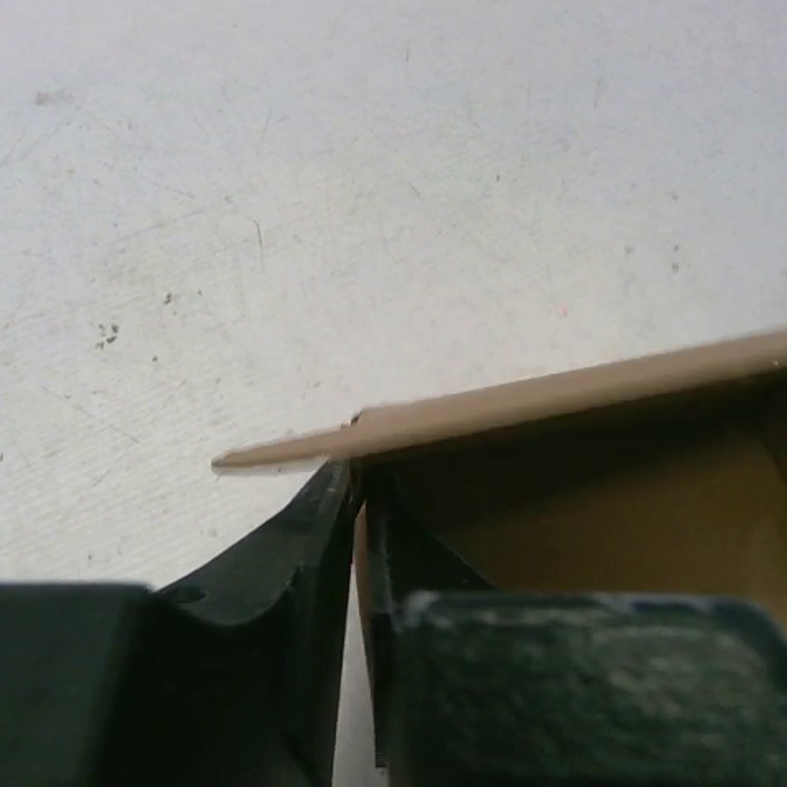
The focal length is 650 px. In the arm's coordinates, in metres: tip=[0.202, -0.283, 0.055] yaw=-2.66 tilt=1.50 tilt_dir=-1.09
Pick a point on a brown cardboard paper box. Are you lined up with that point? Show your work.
Brown cardboard paper box: at (687, 471)
Spot straight below the gripper: (369, 548)
Error right in the image ~ 0.092 m
Error up in the image ~ 0.018 m
Image right, in the arm's axes = (cos(yaw), sin(yaw)) = (cos(-2.66), sin(-2.66)) = (-0.886, -0.463)
Image up, in the arm's axes = (-sin(yaw), cos(yaw)) = (0.463, -0.886)
Move = error right * image right + error up * image up = 0.092 * (-0.886, -0.463) + 0.018 * (0.463, -0.886) = (-0.073, -0.059) m
New position = tip + move = (0.202, -0.283) + (-0.073, -0.059) = (0.129, -0.342) m
Distance to move = sqrt((-0.073)**2 + (-0.059)**2) = 0.094 m
Lined up (within 0.02 m)? 0.094 >= 0.02, so no
